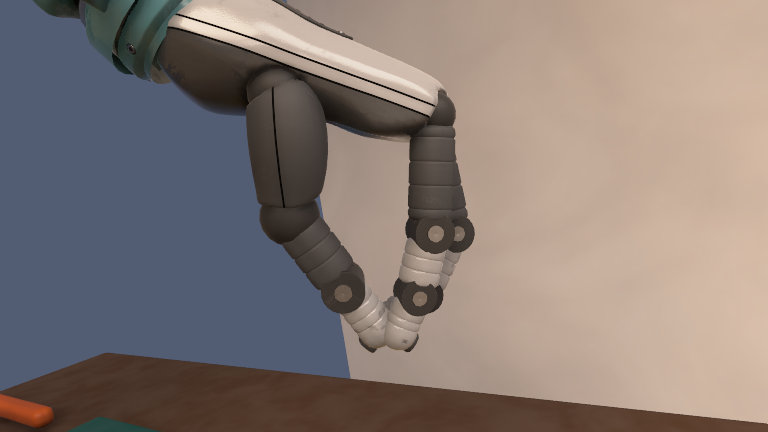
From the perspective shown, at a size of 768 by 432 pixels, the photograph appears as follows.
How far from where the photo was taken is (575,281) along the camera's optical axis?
1.101 metres

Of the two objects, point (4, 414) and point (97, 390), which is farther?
point (97, 390)

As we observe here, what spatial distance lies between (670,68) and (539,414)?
85.0cm

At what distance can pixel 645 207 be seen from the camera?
1.004 meters

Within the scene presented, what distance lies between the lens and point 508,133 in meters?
1.136

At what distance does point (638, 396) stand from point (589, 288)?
25.3cm

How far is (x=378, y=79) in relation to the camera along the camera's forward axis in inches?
6.76

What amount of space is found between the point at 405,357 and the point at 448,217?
1265 millimetres

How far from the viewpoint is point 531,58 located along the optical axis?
1.085 m

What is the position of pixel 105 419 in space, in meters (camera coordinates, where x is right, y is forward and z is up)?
(-0.266, 0.465, -0.194)

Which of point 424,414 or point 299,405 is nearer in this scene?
point 424,414

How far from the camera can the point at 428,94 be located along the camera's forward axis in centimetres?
17.6

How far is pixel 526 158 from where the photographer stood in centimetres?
112.2

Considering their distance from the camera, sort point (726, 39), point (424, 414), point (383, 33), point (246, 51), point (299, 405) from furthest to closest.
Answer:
point (383, 33) → point (726, 39) → point (299, 405) → point (424, 414) → point (246, 51)

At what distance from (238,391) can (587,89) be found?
90.4 centimetres

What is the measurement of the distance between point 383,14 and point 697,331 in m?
1.030

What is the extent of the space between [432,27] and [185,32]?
3.699 ft

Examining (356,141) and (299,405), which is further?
(356,141)

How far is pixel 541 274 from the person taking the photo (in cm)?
114.0

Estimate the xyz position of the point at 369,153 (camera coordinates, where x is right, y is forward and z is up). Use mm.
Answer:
(-40, 1353, 174)

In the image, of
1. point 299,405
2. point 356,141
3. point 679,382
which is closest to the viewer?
point 299,405

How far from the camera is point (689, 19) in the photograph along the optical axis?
920 mm

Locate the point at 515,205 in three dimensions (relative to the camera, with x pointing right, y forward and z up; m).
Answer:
(0.311, 1.151, 0.025)
